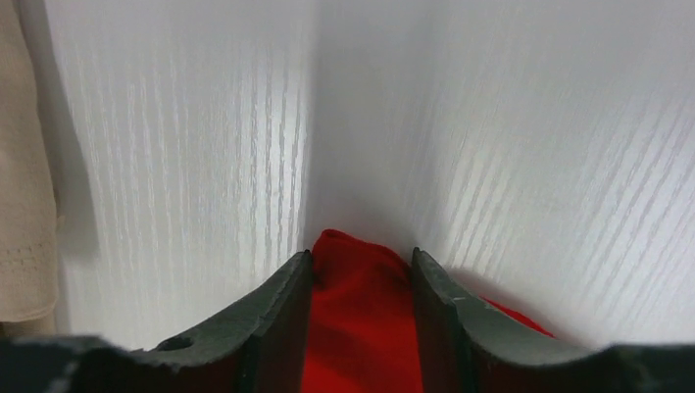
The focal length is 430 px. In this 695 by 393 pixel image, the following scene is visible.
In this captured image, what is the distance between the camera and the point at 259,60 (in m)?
0.125

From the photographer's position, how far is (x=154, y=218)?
0.488ft

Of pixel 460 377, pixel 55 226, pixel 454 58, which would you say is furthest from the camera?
pixel 55 226

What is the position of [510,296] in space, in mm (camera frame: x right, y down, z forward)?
(59, 36, 149)

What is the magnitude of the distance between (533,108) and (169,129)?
0.111m

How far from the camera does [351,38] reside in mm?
120

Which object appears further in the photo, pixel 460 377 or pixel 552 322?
pixel 552 322

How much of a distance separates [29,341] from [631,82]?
0.142 metres

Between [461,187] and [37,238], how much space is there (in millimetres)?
136

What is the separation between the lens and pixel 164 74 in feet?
0.423

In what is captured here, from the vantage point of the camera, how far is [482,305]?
93mm

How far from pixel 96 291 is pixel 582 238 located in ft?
0.581

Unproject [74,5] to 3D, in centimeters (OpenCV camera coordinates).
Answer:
(-7.7, -5.4, 12.4)

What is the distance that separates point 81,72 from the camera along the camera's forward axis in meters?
0.131

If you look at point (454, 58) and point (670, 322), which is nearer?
point (454, 58)

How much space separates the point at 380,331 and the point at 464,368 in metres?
0.085

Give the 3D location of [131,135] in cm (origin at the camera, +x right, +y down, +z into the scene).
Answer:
(-6.8, -1.9, 13.8)

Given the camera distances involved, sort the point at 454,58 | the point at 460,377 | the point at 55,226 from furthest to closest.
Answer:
the point at 55,226
the point at 454,58
the point at 460,377

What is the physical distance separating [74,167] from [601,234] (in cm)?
17.6

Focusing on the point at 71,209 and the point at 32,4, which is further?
the point at 71,209

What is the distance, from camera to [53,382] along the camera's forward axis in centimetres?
3.2

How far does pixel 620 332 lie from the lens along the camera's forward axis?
5.93 inches

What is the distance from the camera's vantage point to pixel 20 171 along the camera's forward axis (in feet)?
0.444
